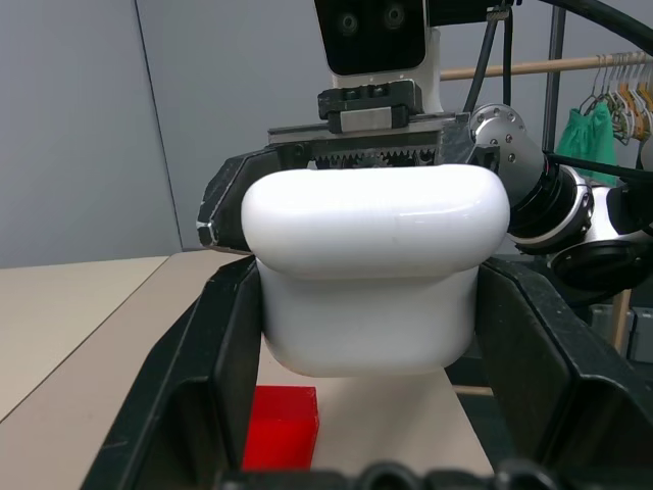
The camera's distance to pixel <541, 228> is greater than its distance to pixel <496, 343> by 8.7 in.
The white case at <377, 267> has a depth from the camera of 3.0 in.
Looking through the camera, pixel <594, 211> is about 11.7 in away.
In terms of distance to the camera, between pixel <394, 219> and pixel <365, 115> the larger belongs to pixel <365, 115>.
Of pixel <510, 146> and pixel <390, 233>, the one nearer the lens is pixel <390, 233>.
